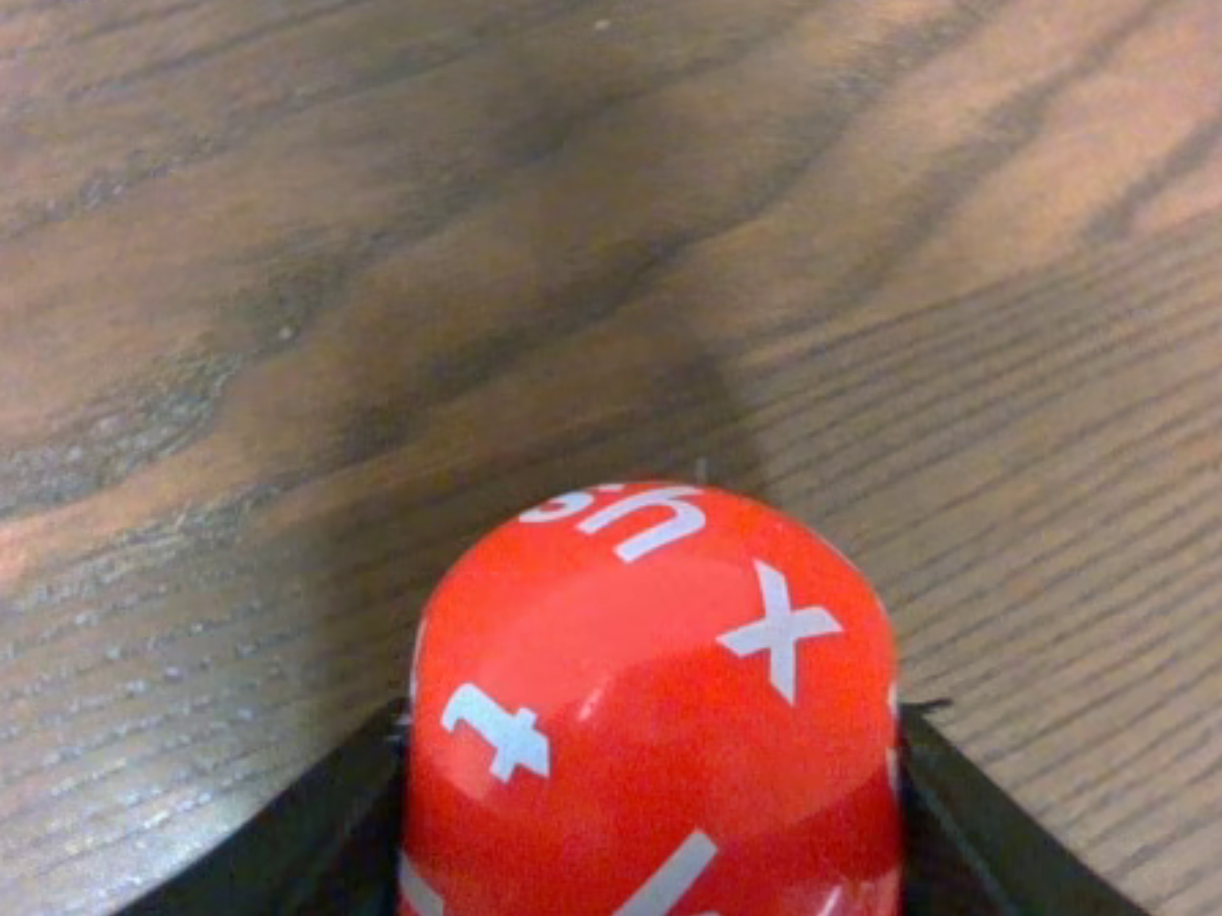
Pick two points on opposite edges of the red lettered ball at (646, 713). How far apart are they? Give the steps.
Real size ~ 4.4 cm
Edge pixels: (411, 713), (892, 713)
Size in the image = 892 - 411 = 481 px
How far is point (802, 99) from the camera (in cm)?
14.6
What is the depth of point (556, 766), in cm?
7.1
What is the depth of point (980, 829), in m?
0.065
